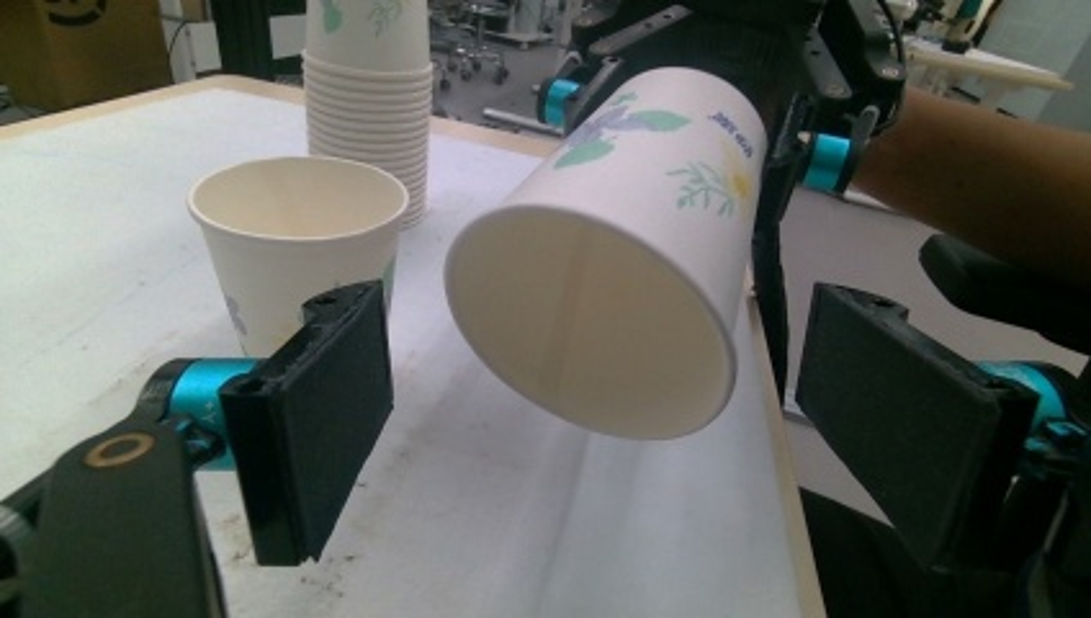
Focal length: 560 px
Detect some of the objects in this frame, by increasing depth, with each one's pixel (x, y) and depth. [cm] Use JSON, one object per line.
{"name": "office chair", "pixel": [971, 467], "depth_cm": 7.6}
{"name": "cardboard box", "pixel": [55, 55], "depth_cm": 188.0}

